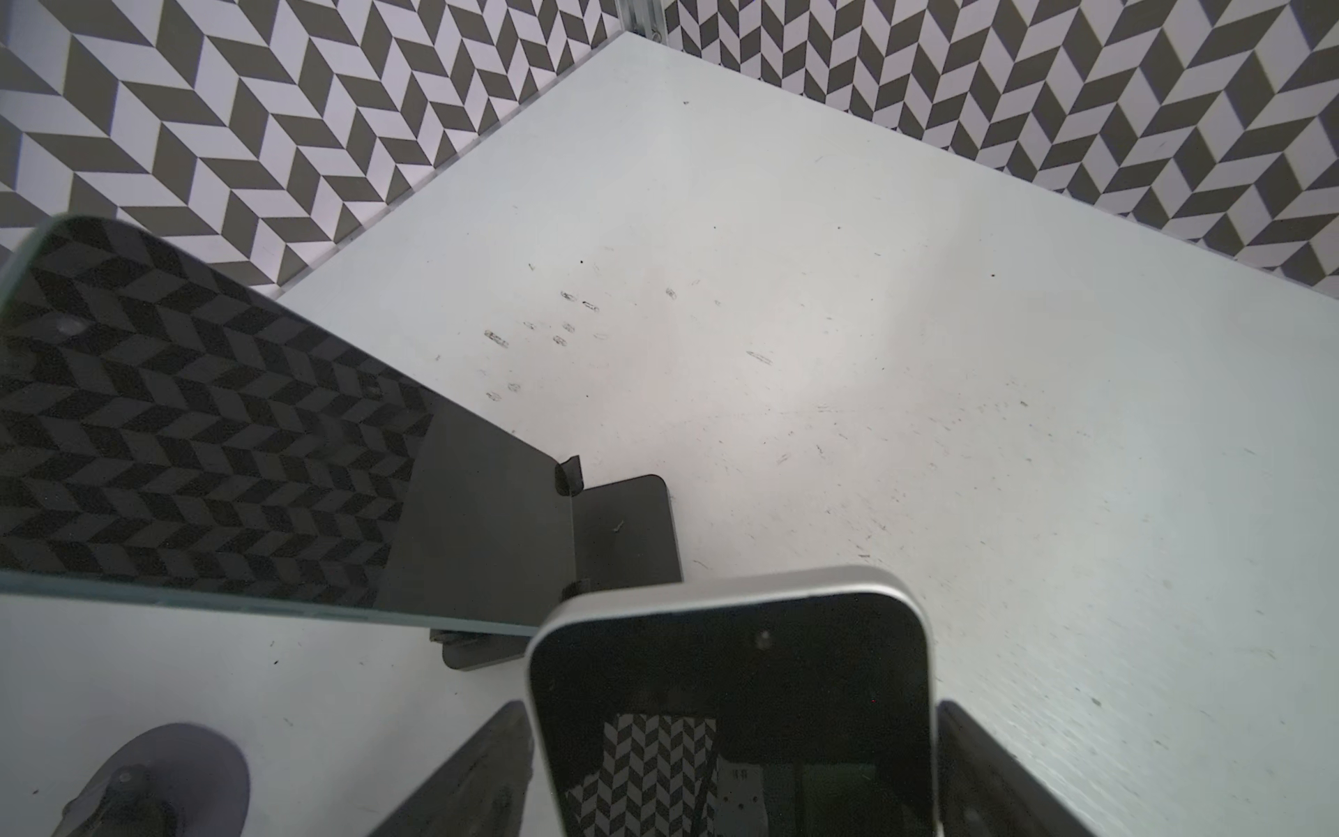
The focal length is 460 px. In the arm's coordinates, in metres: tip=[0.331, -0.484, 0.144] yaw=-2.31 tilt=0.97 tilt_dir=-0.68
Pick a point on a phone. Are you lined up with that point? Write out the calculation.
Phone: at (694, 754)
Spot straight below the gripper: (716, 726)
Error right in the image ≈ -0.004 m
Error up in the image ≈ -0.003 m
Image right, in the arm's axes = (cos(yaw), sin(yaw)) = (cos(-2.31), sin(-2.31)) = (-0.674, -0.739)
Image up, in the arm's axes = (-sin(yaw), cos(yaw)) = (0.739, -0.674)
Move = error right × image right + error up × image up = -0.004 × (-0.674, -0.739) + (-0.003) × (0.739, -0.674) = (0.000, 0.005) m
Target = tip + move = (0.331, -0.484) + (0.000, 0.005) = (0.331, -0.479) m
Distance to move = √(0.000² + 0.005²) = 0.005 m
Lined up (within 0.02 m)? 0.005 < 0.02, so yes
